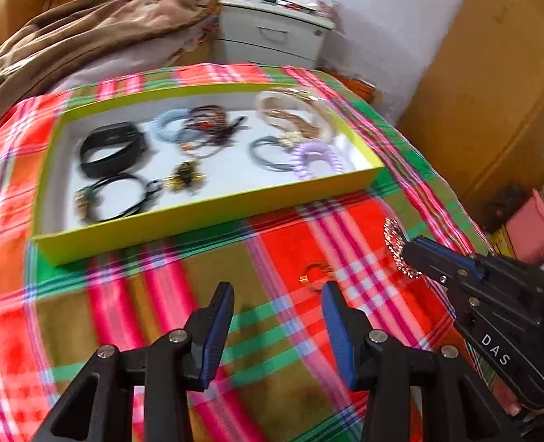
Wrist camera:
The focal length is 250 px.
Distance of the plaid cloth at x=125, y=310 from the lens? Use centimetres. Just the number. 11.8
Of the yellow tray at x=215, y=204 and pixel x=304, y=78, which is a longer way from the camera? pixel x=304, y=78
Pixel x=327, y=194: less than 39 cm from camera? Yes
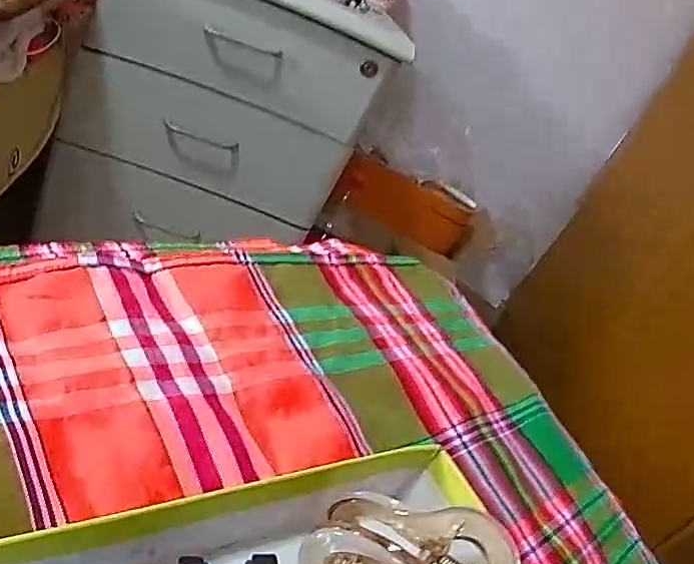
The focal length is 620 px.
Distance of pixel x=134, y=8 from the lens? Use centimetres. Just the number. 68.1
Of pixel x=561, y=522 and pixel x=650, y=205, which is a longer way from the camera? pixel x=650, y=205
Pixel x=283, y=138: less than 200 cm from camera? Yes
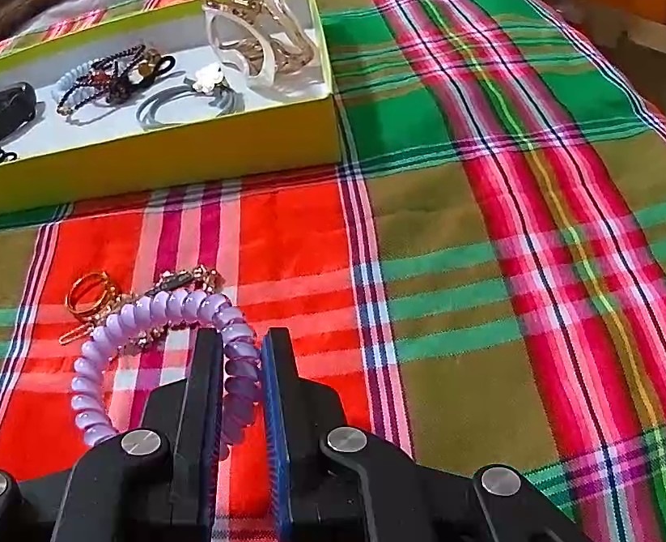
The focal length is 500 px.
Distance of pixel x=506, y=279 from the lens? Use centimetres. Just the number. 16.6
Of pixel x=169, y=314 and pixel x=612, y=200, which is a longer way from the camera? pixel x=612, y=200
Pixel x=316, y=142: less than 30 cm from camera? Yes
